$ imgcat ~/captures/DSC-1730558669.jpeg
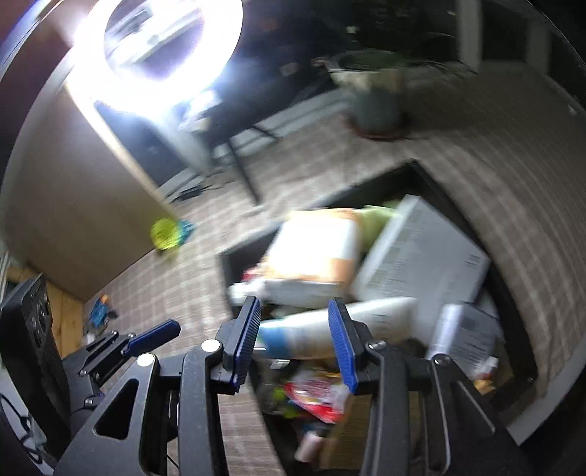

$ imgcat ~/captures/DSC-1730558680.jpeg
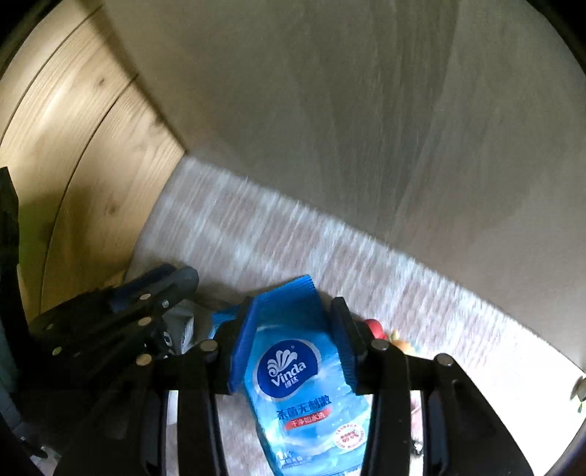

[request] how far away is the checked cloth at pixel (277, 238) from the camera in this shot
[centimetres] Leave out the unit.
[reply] 14.2
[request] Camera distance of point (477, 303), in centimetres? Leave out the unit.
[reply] 9.8
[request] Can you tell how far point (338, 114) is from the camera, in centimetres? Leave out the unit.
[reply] 6.8
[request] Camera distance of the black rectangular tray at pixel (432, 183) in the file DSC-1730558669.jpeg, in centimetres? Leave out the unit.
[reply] 25.1
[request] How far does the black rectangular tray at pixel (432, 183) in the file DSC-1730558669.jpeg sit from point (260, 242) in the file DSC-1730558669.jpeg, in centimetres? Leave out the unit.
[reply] 25.2
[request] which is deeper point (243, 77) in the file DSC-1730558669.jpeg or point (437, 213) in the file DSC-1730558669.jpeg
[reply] point (243, 77) in the file DSC-1730558669.jpeg
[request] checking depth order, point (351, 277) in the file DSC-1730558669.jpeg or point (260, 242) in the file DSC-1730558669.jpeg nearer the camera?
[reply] point (351, 277) in the file DSC-1730558669.jpeg
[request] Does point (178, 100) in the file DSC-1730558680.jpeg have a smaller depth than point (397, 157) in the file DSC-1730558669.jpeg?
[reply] Yes
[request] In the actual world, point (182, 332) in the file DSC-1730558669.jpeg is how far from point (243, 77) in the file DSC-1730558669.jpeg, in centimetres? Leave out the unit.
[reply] 49.9
